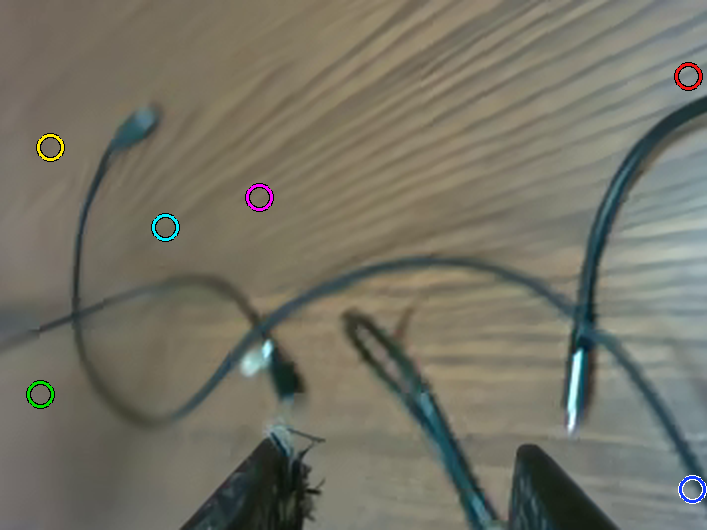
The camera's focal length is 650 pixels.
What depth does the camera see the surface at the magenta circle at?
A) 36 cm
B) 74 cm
A) 36 cm

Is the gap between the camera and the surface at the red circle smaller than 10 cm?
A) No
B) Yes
A) No

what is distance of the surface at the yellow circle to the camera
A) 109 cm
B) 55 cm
B) 55 cm

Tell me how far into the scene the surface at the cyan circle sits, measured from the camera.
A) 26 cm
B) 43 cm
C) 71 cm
B) 43 cm

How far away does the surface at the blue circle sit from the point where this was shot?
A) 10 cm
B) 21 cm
B) 21 cm

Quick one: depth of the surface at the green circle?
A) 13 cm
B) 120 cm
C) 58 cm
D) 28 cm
C) 58 cm

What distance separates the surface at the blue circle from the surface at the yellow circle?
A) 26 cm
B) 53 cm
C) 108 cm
B) 53 cm

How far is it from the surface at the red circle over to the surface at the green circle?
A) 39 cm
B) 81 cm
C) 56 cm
C) 56 cm

